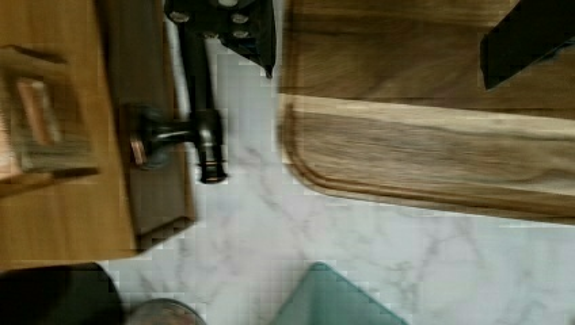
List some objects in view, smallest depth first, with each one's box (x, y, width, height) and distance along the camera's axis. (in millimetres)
- wooden drawer cabinet: [0, 0, 191, 269]; 288 mm
- teal plastic container: [271, 263, 137, 62]; 333 mm
- wooden cutting board: [281, 0, 294, 223]; 373 mm
- black round object: [0, 264, 125, 61]; 378 mm

